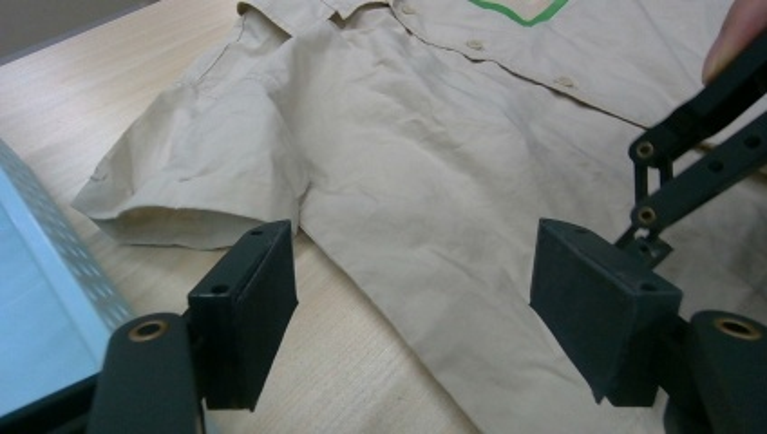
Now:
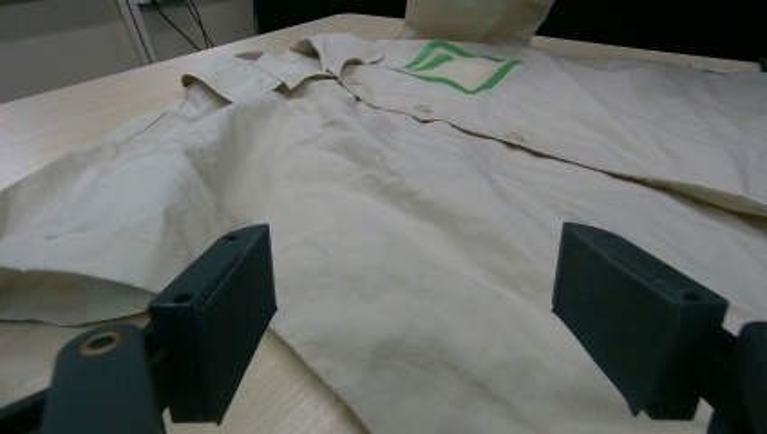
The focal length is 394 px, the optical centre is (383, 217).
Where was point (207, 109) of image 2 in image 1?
[266, 41]
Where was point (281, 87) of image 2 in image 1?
[334, 17]
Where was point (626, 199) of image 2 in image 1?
hidden
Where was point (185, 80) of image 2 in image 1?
[240, 7]
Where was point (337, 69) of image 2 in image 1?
out of view
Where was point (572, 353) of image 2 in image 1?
hidden
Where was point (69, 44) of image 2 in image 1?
out of view
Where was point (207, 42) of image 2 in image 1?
out of view
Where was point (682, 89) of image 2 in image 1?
out of view
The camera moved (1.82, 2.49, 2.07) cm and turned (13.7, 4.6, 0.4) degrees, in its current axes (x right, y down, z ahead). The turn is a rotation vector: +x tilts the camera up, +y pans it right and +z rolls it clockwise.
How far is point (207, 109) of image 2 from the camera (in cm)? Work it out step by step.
Match in image 1: (266, 41)
Lens distortion: small
Corrected for the turn = (266, 41) rotated by (-13.7, -4.6, -0.4) degrees = (240, 143)
Shift in y = 143 - 109 = 34 px
Pixels from centre = 143 - 217 = -74 px
Depth = (focal length * move down - pixels from centre * move ahead) / shift = (394 * 2.49 - (-74) * 2.07) / 34 = (981.06 - (-153.18)) / 34 = 1134.24 / 34 = 33.4 cm
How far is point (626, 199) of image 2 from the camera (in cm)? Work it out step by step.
Match in image 1: hidden, so can't triangulate
Estimated depth ~ 20.9 cm
